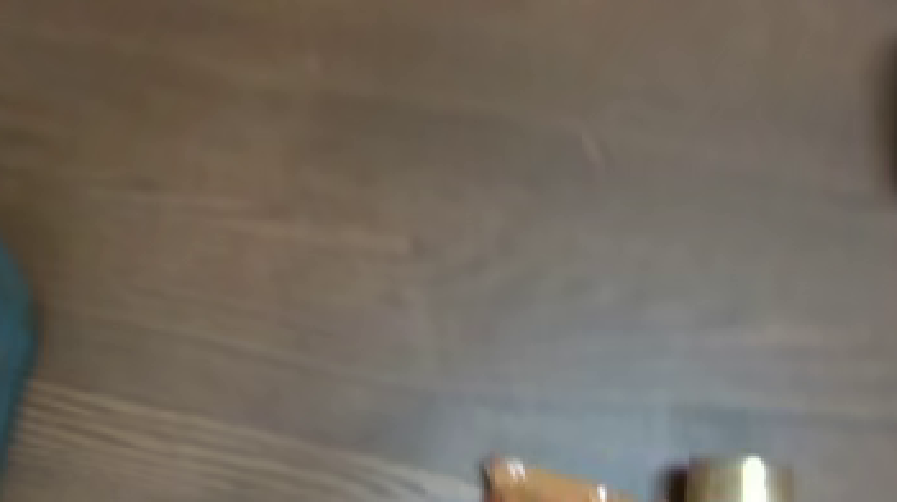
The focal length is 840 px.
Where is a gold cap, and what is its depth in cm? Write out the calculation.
Position in the image: (744, 485)
Edge pixels: (687, 482), (792, 487)
Size in the image = √((792 - 687)² + (487 - 482)²) = 105 px
Real size ≈ 4.8 cm
Distance from the camera = focal length · real size / size in the image = 840 · 4.8 / 105 = 38.4 cm
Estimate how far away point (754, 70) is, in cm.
51.0
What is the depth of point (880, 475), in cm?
43.0
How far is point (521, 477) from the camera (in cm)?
40.6
